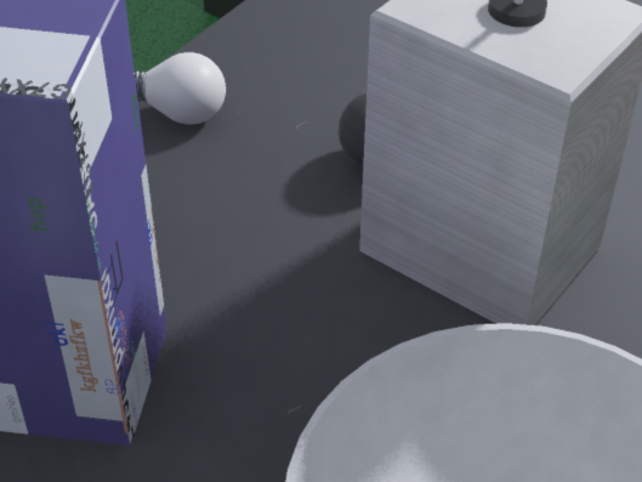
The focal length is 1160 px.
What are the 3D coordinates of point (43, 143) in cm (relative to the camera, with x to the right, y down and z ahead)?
(-8.8, -3.1, 37.9)

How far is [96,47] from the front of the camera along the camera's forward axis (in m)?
0.387

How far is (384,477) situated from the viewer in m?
0.462

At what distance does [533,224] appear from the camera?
0.486 metres

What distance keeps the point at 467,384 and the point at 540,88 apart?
4.94 inches

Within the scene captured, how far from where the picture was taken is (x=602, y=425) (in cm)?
47.1

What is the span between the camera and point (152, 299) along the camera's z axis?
0.501 m

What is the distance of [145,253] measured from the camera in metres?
0.480

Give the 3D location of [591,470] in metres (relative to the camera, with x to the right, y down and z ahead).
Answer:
(0.111, 0.094, 0.470)

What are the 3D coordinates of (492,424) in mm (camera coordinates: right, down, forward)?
(71, 76, 480)

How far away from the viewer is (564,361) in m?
0.475

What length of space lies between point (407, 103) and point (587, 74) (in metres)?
0.081

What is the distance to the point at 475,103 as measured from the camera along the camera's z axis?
0.468 meters

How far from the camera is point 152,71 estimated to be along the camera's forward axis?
628mm
